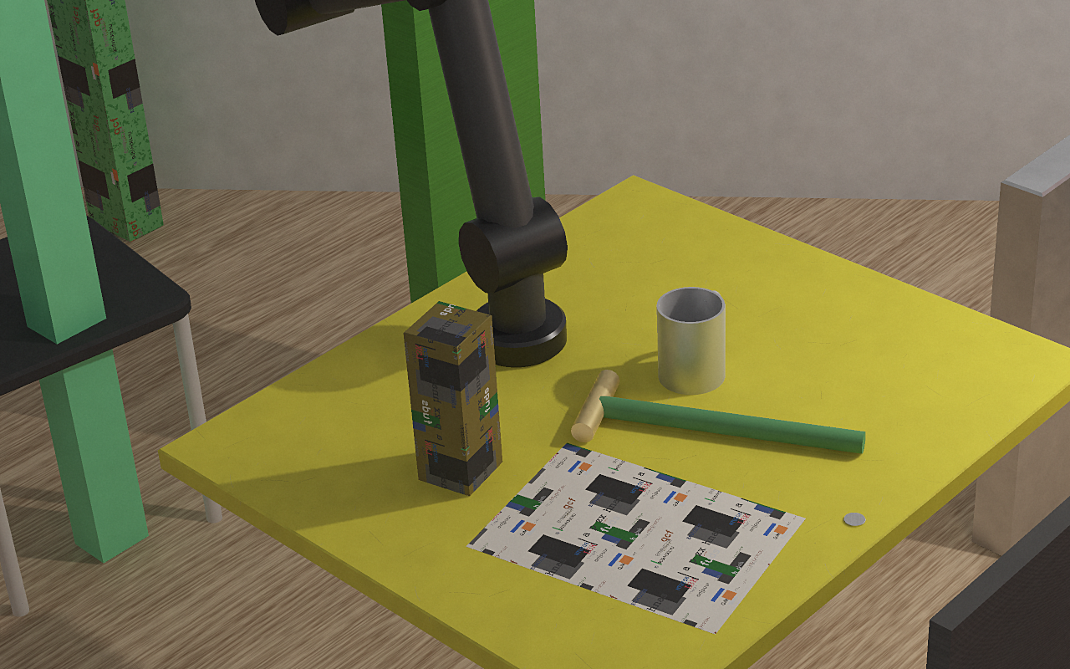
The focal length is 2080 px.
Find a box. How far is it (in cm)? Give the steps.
Location: (454, 397)
Edges: (446, 303), (460, 492)
Span in the image = √((460 − 446)² + (492 − 303)²) = 190 px
Real span ≈ 21.2 cm
Depth = focal length × real span / span in the image = 2080 × 21.2 / 190 = 232.1 cm
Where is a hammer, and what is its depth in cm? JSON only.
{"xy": [704, 421], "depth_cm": 234.2}
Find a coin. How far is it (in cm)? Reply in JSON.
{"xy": [854, 519], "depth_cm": 220.8}
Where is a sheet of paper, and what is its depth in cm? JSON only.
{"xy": [639, 536], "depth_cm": 220.6}
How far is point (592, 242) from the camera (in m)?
2.725
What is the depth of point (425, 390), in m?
2.229
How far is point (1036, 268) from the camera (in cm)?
318.0
